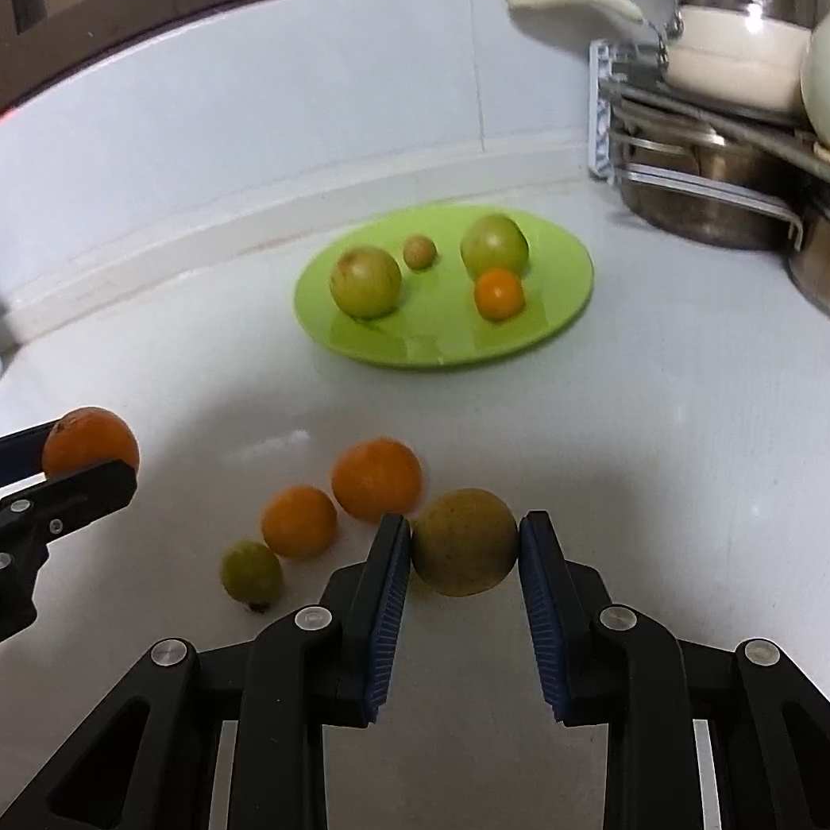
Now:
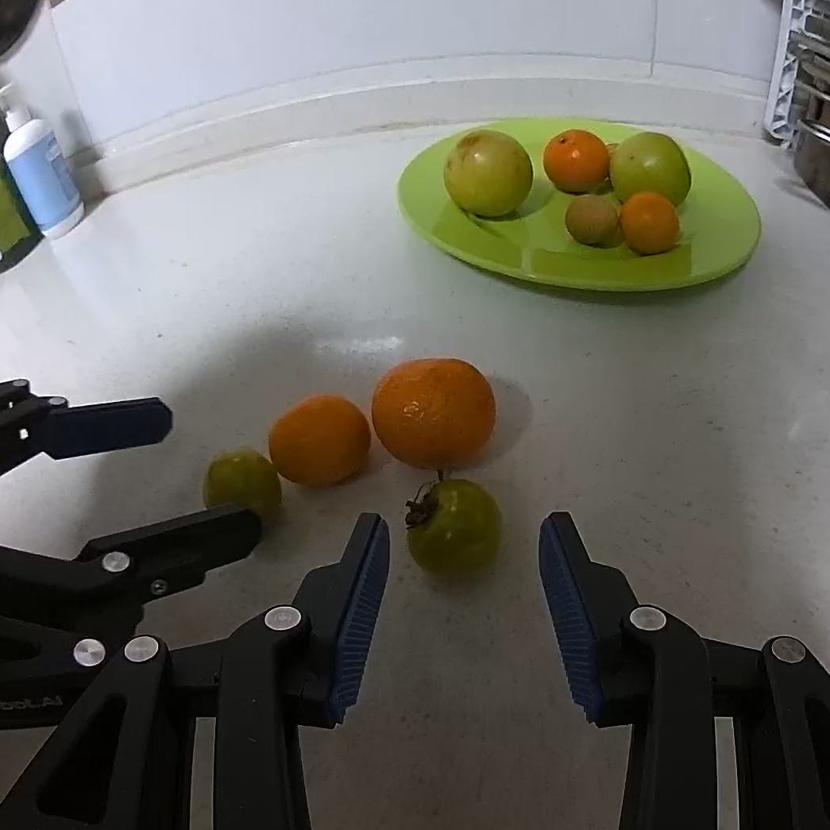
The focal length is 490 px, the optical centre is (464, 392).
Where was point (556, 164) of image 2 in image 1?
[416, 263]
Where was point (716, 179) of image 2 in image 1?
[550, 238]
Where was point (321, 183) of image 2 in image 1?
[221, 311]
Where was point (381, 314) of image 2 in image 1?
[308, 417]
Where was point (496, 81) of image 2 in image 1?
[351, 186]
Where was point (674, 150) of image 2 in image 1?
[511, 226]
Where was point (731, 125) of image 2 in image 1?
[560, 175]
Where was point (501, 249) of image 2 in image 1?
[388, 344]
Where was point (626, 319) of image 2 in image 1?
[499, 375]
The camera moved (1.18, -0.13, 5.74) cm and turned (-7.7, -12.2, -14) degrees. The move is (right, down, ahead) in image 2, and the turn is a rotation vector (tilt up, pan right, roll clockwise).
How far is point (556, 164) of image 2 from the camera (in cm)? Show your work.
Match in image 1: (416, 263)
Lens distortion: too large to triangulate
Estimated depth: about 26.4 cm
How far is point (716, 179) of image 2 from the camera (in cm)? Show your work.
Match in image 1: (550, 238)
Lens distortion: too large to triangulate
Estimated depth: about 27.0 cm
